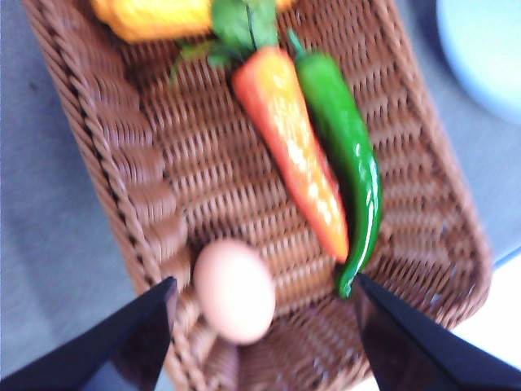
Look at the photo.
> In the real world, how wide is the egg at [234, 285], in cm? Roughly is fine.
4 cm
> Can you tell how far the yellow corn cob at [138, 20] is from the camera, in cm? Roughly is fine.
20 cm
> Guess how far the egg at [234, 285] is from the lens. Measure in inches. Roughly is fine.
8 in
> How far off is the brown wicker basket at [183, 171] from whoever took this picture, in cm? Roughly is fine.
23 cm
